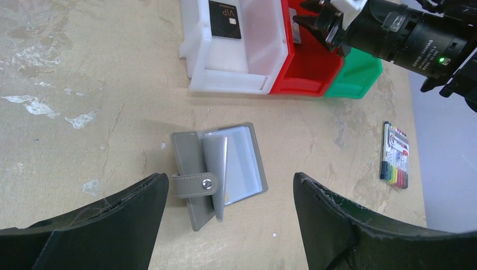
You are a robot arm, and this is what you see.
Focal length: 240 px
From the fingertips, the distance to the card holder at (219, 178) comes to 10.6 cm.
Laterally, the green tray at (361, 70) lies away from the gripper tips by 23.8 cm right.
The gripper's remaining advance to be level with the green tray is 32.3 cm.
